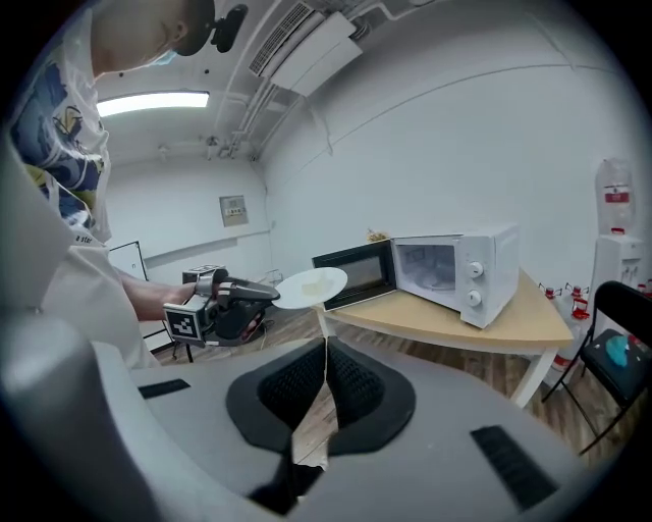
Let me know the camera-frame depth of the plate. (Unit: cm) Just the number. 27.1
